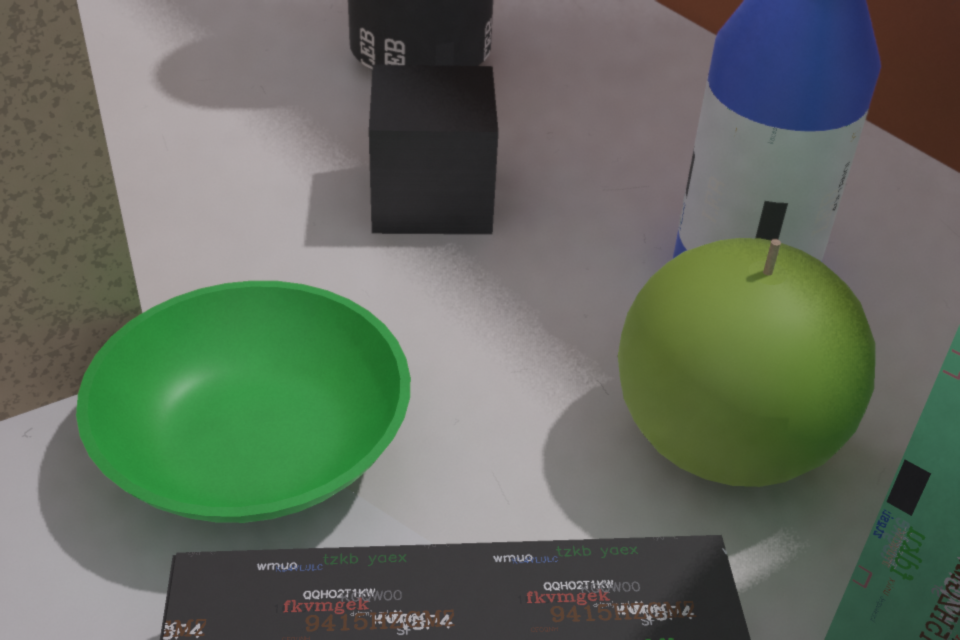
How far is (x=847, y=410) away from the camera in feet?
0.990

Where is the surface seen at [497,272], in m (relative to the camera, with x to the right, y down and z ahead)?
(0.006, -0.017, 0.404)

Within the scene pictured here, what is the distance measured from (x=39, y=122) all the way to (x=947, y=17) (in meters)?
0.414

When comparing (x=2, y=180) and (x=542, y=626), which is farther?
(x=2, y=180)

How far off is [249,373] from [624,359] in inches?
4.57

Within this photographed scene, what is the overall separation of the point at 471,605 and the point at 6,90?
0.168 m

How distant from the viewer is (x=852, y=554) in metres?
0.319

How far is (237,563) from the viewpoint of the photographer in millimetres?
273

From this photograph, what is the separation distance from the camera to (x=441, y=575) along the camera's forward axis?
0.272 metres

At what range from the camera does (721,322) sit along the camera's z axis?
298 mm

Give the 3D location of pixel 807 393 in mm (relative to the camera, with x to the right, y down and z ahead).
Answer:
(83, 19, 294)

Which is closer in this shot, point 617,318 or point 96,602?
point 96,602

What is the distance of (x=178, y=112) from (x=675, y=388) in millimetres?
264

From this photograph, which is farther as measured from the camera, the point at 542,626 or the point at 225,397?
the point at 225,397

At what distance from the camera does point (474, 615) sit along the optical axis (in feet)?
0.868

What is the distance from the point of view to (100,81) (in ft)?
1.598

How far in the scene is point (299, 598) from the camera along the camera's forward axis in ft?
0.873
